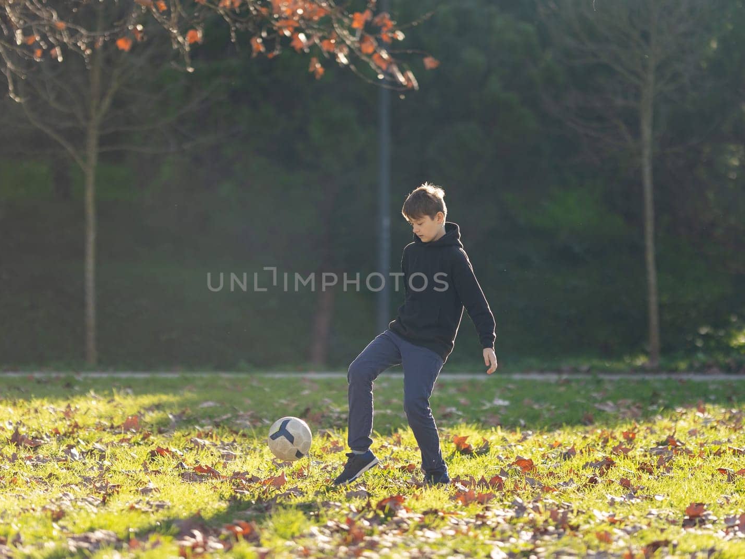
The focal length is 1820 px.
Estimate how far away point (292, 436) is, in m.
11.281
